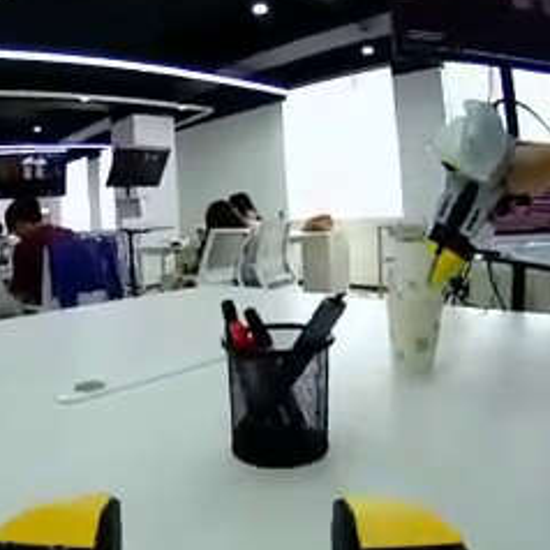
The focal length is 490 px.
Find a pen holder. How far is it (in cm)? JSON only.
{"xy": [278, 384], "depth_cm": 34.7}
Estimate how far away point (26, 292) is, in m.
2.537
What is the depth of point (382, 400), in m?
0.472
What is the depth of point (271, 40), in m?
4.503
